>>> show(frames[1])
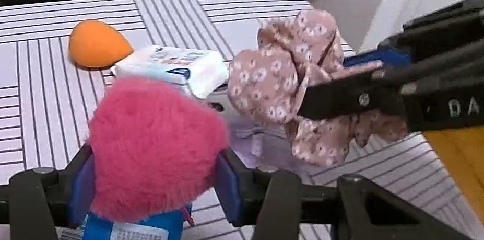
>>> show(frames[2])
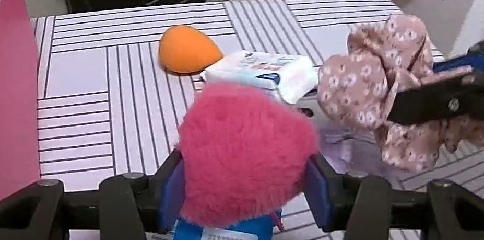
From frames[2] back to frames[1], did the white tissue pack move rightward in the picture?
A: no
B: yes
A

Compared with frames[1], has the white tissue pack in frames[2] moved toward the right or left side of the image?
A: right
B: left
A

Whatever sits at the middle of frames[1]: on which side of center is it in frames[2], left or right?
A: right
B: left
A

